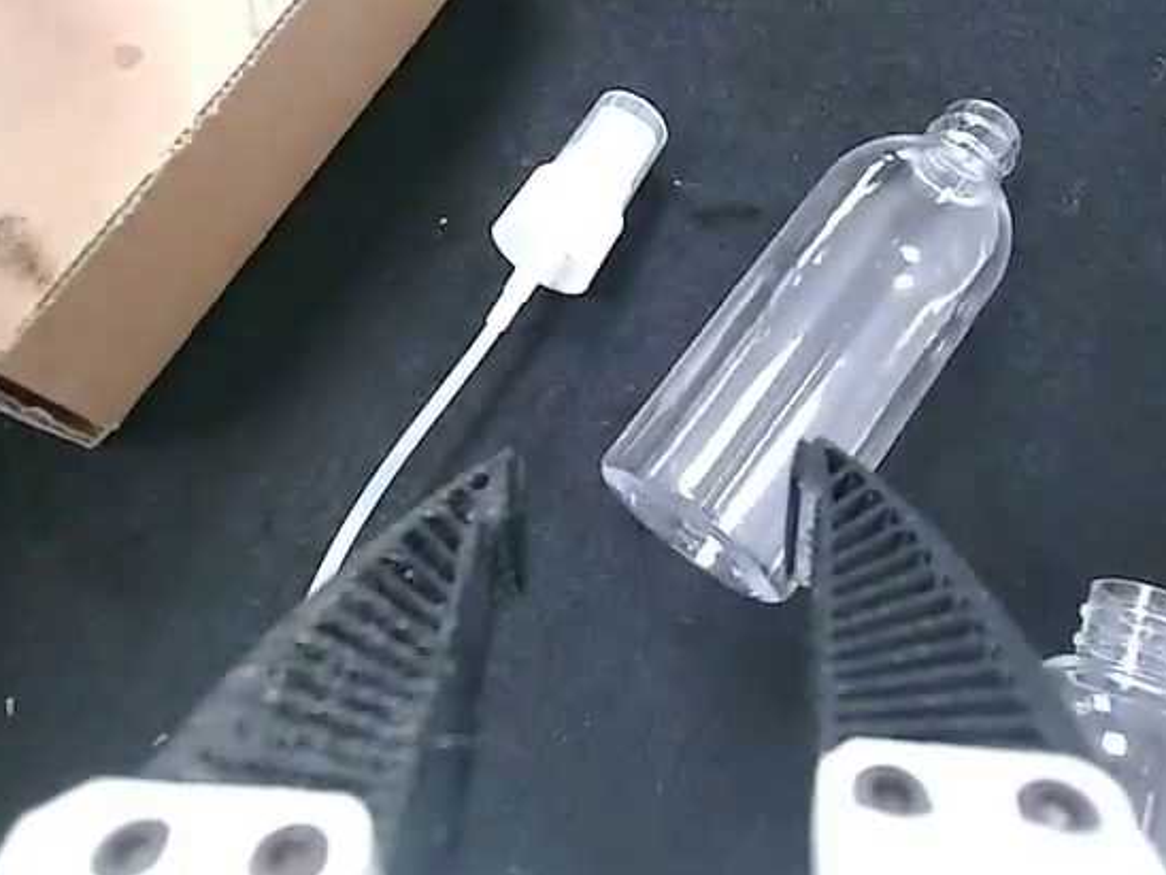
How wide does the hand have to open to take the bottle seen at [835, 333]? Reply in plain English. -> Roughly 1.8 in.
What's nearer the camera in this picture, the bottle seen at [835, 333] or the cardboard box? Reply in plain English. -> That's the bottle.
